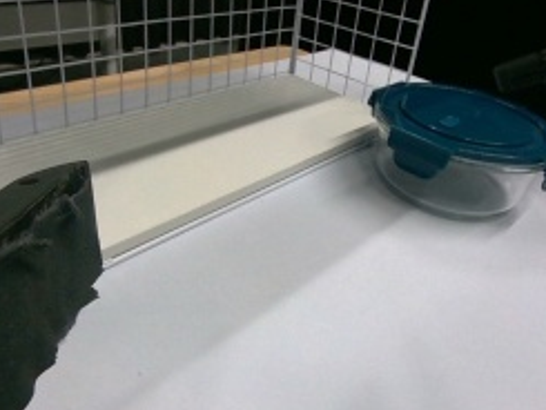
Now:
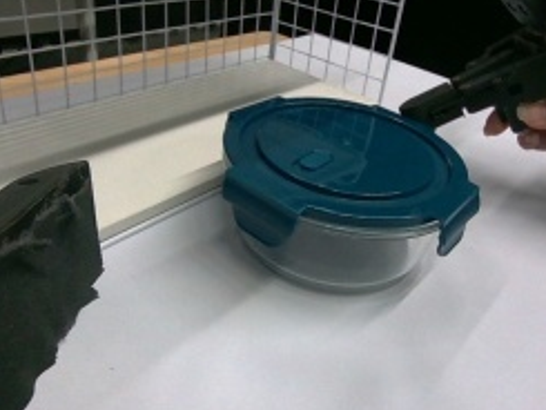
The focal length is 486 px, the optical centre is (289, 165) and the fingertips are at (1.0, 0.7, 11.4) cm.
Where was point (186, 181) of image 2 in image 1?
[211, 192]
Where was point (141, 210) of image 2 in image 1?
[169, 219]
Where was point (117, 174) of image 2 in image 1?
[144, 185]
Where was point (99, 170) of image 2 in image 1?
[126, 179]
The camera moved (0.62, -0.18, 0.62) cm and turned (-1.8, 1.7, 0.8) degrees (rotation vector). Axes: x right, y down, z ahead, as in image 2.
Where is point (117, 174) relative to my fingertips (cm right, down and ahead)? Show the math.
Match in image 1: (144, 185)
Lens distortion: small, but the shift is too small to rely on once the turn is undone
Estimated depth: about 33.2 cm
Right of the camera: about -11.9 cm
Down from the camera: about 0.7 cm
From the fingertips = (right, down, depth) - fingertips = (-11.9, 0.7, 33.2) - (1.0, 0.7, 11.4) = (-12.9, 0.0, 21.8) cm
Between the fingers? no
